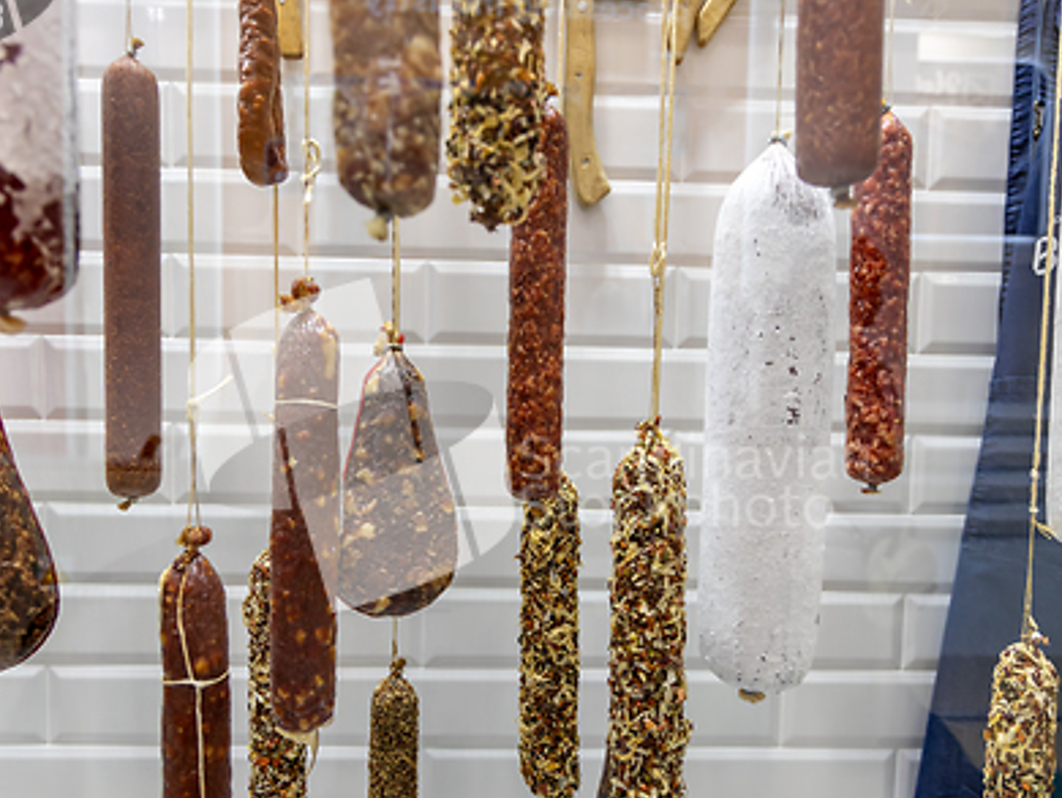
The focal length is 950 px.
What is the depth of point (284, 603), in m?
0.59
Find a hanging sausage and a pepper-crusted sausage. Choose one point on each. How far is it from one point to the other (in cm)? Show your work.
Hanging sausage: pixel (766, 426), depth: about 60.4 cm
Pepper-crusted sausage: pixel (646, 671), depth: about 62.8 cm
Offset across the image: about 17.7 cm
Depth offset = 62.8 - 60.4 = 2.4 cm
Distance = sqrt(offset across the image^2 + depth offset^2) = sqrt(17.7^2 + 2.4^2) = 17.9 cm
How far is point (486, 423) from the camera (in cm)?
90.5
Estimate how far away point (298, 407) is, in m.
0.58
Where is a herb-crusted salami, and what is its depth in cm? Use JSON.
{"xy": [551, 646], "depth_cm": 72.8}
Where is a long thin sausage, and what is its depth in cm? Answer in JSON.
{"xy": [129, 279], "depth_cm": 62.6}
